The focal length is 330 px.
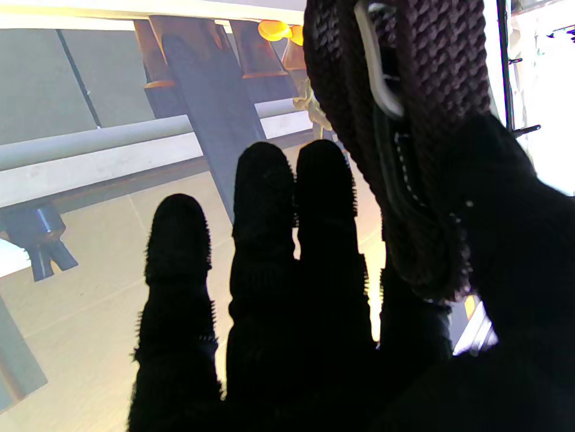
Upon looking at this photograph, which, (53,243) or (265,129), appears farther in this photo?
(265,129)

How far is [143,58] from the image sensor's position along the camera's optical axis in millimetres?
338

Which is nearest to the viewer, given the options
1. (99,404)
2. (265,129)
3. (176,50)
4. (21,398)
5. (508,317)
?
(508,317)

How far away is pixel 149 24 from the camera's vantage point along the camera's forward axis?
1.137 ft

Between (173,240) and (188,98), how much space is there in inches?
11.69

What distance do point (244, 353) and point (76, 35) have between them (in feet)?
1.11

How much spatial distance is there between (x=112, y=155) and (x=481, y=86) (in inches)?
12.24

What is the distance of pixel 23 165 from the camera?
10.81 inches

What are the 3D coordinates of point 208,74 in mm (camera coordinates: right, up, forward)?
(-88, 159, 380)

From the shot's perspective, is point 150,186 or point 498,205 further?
point 150,186

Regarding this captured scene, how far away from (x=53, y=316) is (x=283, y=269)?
261mm

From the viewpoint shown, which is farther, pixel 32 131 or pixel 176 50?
pixel 176 50

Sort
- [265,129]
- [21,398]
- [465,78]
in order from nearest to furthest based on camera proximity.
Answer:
[465,78] → [21,398] → [265,129]

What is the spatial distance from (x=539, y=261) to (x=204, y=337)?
90 mm

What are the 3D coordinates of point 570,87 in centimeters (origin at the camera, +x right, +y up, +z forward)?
(268.3, 121.8, 280.1)

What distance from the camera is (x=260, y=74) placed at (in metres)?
0.42

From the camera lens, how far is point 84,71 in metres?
0.31

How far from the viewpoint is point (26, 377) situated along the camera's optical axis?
26.2cm

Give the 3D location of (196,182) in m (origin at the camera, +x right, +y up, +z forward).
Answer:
(-0.094, 0.035, 0.358)

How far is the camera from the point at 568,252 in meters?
0.05

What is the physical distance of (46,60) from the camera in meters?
0.29

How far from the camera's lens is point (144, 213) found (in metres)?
0.32

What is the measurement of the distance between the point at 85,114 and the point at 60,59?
48 millimetres
